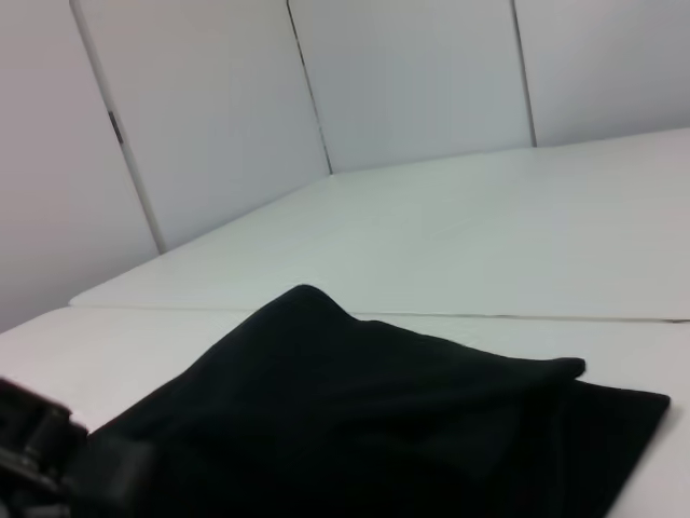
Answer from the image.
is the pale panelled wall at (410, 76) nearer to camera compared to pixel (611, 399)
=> No.
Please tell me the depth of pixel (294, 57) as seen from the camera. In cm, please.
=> 113.5cm or so.
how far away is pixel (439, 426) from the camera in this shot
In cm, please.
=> That's 33.8cm.
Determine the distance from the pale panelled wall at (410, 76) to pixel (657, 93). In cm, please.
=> approx 36.6cm
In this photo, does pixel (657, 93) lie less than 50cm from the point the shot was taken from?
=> No.
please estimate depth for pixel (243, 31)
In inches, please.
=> The depth is 41.6in.
